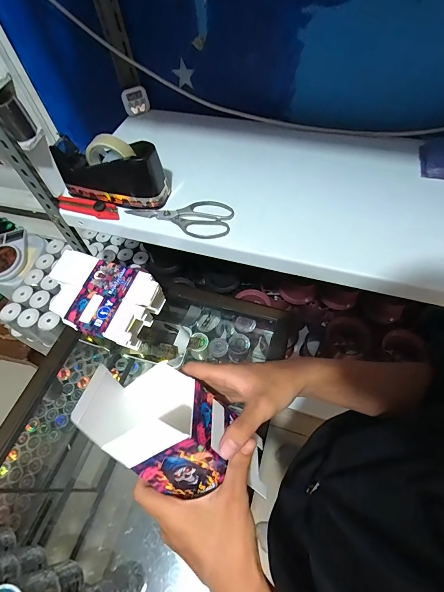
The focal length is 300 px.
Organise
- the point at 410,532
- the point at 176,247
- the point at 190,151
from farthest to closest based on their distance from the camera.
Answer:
the point at 190,151, the point at 176,247, the point at 410,532

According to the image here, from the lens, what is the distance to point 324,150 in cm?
63.8

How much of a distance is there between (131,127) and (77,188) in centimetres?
26.3

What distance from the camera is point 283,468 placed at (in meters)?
1.267

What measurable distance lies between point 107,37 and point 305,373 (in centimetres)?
80.3

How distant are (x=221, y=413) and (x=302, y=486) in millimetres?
233

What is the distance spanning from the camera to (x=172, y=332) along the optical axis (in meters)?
0.844

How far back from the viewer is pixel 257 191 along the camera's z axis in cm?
79.2

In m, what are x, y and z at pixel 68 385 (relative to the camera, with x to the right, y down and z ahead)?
(-0.552, 0.324, 1.089)

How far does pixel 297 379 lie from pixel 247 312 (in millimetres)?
307

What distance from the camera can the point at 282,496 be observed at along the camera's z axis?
0.492m

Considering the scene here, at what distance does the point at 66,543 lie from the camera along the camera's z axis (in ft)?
2.844

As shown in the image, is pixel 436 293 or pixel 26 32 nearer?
pixel 436 293

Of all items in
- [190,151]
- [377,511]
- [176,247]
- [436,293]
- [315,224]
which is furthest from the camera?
[315,224]

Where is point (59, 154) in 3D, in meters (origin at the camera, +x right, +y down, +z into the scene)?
(-0.294, -0.255, 0.545)

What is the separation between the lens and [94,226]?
1.940 ft

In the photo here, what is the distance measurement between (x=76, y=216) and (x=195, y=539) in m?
0.551

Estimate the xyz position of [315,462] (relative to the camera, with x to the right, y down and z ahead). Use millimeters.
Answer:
(144, 256, 463)

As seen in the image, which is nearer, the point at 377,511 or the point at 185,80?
the point at 377,511

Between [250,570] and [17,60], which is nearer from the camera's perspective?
[250,570]

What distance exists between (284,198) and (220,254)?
1.188 feet

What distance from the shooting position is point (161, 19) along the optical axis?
630 mm

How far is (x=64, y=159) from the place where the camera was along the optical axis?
549mm
